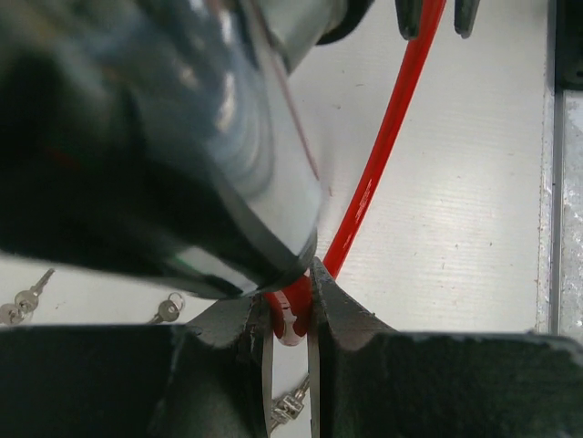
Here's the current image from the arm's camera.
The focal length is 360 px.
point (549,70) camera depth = 33 cm
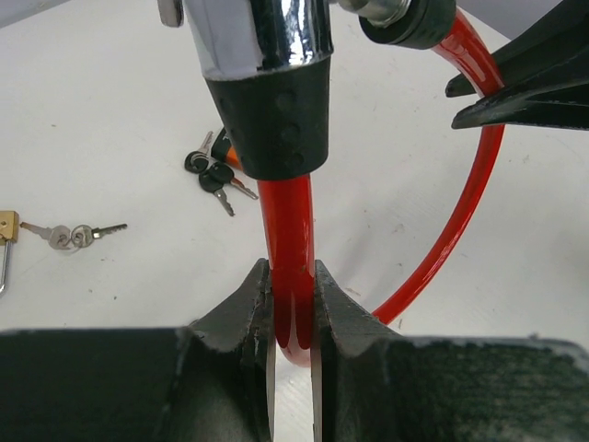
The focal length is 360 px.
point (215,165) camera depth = 35 cm
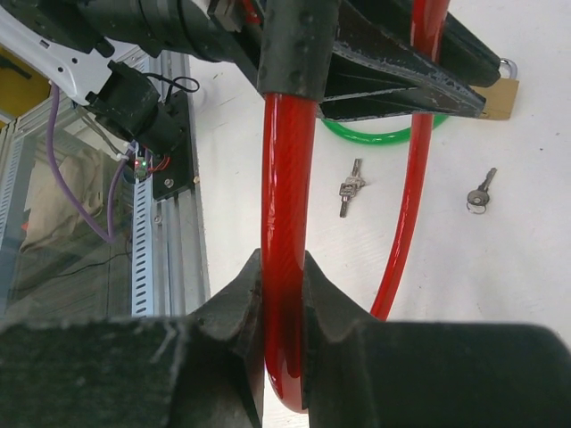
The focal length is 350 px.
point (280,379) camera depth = 11 cm
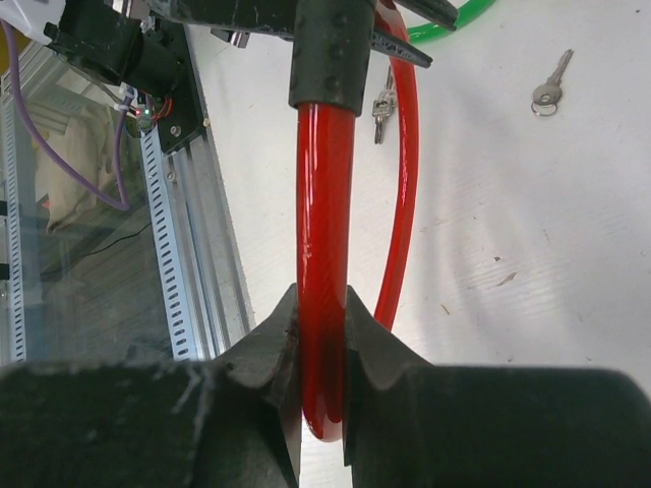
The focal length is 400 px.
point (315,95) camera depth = 8 cm
